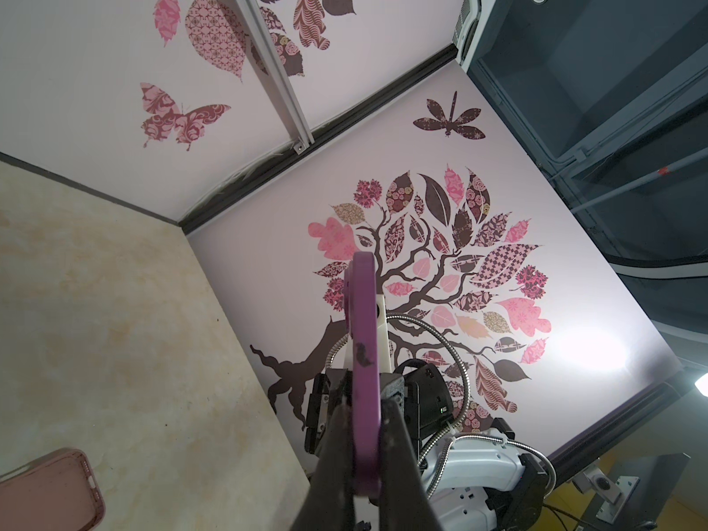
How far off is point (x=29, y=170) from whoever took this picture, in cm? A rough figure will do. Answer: approximately 49 cm
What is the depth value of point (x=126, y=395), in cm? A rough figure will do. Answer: approximately 41 cm
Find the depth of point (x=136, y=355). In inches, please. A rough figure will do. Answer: approximately 18 in
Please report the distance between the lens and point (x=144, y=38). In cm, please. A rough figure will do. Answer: approximately 46 cm
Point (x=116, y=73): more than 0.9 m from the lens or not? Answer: no
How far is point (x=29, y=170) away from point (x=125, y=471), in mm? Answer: approximately 467 mm
